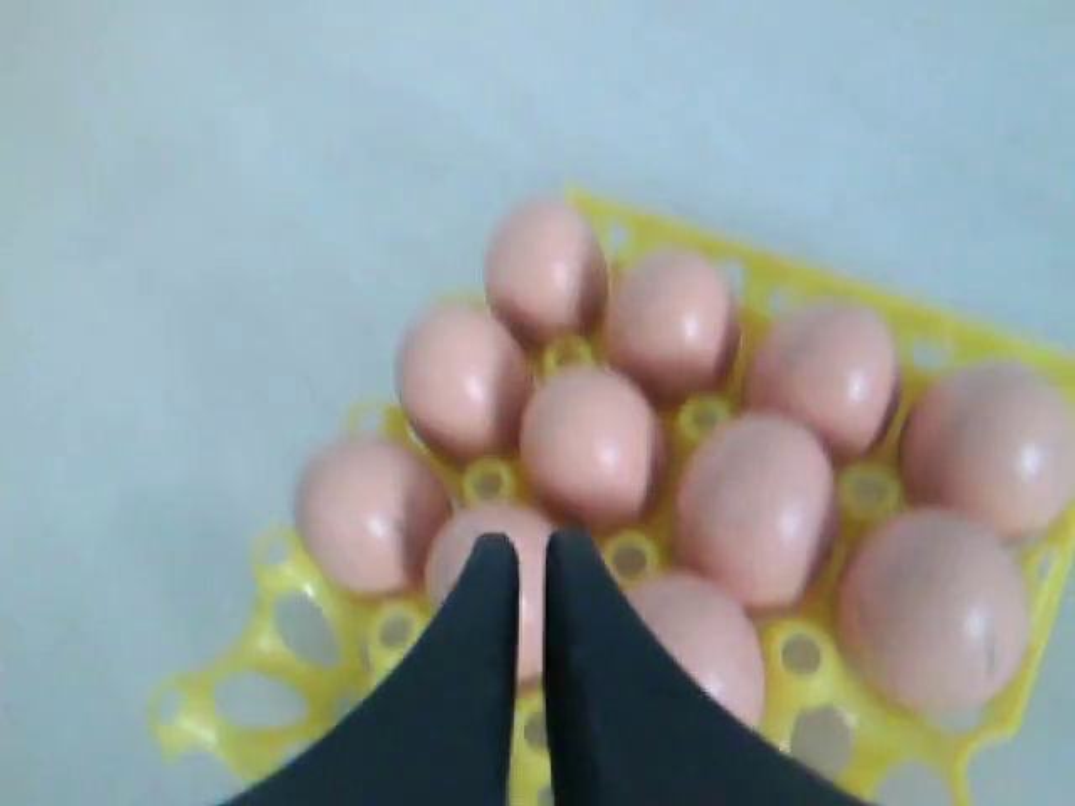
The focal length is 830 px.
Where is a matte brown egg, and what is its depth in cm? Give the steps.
Position in the image: (464, 385)
Edges: (441, 454), (482, 309)
Apparent span = √((482 - 441)² + (454 - 309)²) = 151 px
True span ≈ 4.7 cm
Distance = focal length × true span / apparent span = 830 × 4.7 / 151 = 25.8 cm
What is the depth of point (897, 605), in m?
0.196
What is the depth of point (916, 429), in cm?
22.7
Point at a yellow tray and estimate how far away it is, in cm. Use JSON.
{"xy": [812, 684], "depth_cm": 21.0}
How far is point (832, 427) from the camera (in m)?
0.229
